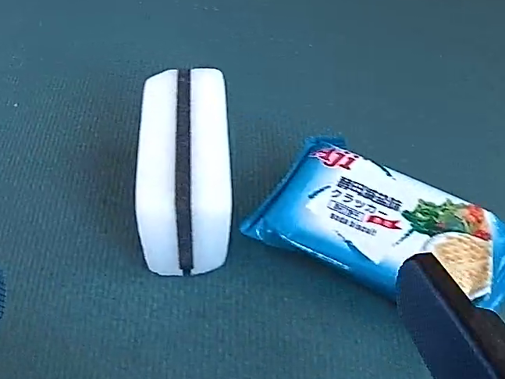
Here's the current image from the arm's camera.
Which direction, right or left, gets the blue cracker packet over to the white sponge?
Answer:
left
To bring the blue cracker packet over to the white sponge, does the robot need to move it down or up in the image?
Answer:
up
Is the white sponge wider than 70 mm in width? Yes or no?
Answer:
No.
